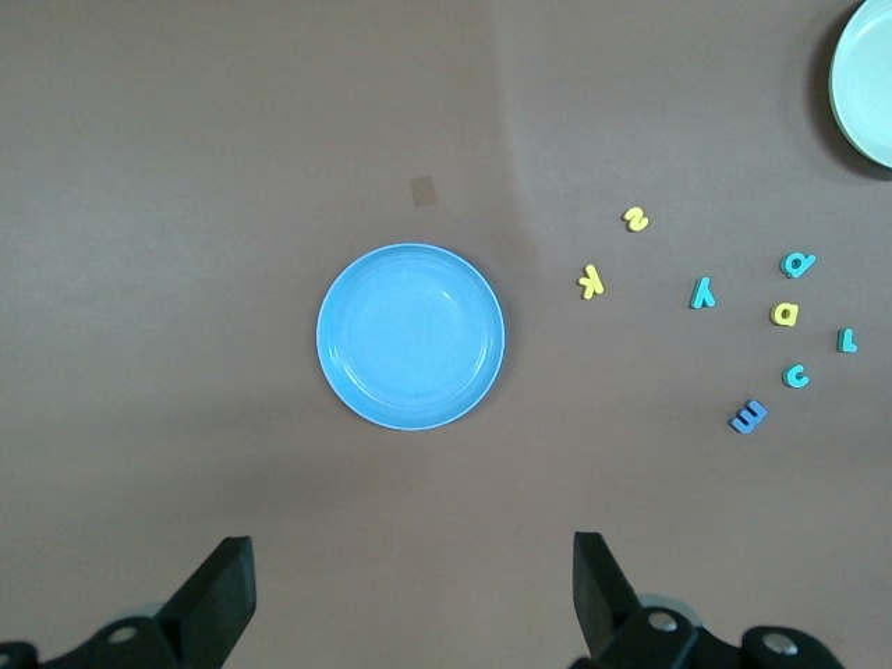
Query: 40 cm of clearance, enough for the blue plate at x=410, y=331?
Result: yes
